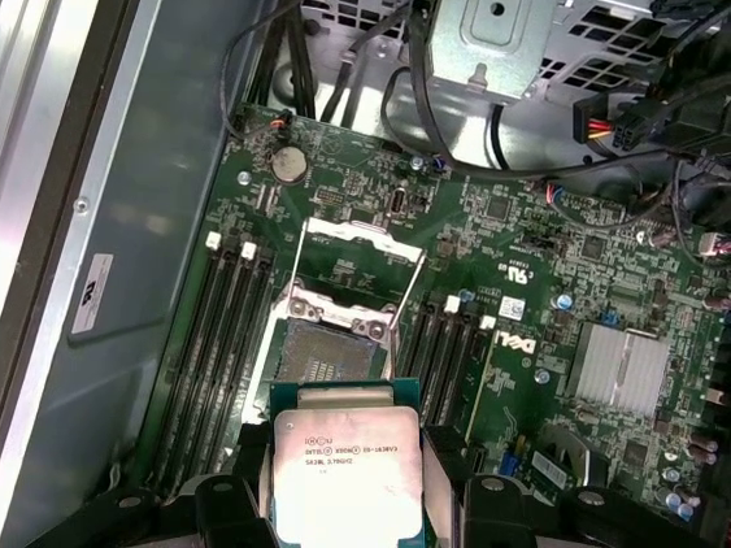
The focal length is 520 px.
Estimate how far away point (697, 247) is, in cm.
29.1
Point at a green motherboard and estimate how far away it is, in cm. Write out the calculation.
Pixel: (510, 291)
Endpoints: (184, 292), (693, 428)
Apparent span = sqrt((693 - 184)**2 + (428 - 292)**2) = 527 px
Actual span ~ 29.9 cm
Distance = focal length * actual span / apparent span = 520 * 29.9 / 527 = 29.5 cm
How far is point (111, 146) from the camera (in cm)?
15.3
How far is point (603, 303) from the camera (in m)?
0.291
